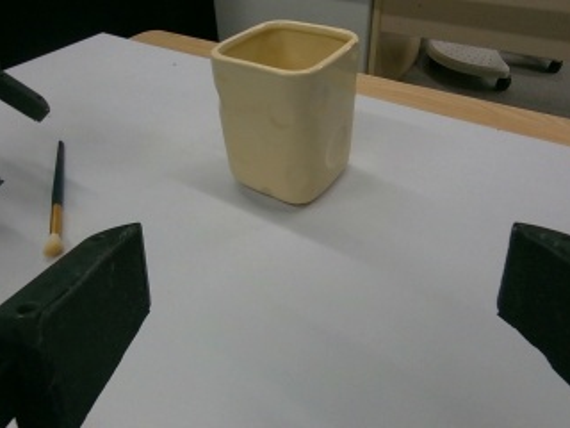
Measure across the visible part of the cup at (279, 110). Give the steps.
Actual size ≈ 9.9 cm
Endpoints: (219, 106), (354, 117)
Size in the image = √((354 − 219)² + (117 − 106)²) = 135 px
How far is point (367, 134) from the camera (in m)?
0.371
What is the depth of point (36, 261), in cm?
26.9
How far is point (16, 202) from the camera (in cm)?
31.8
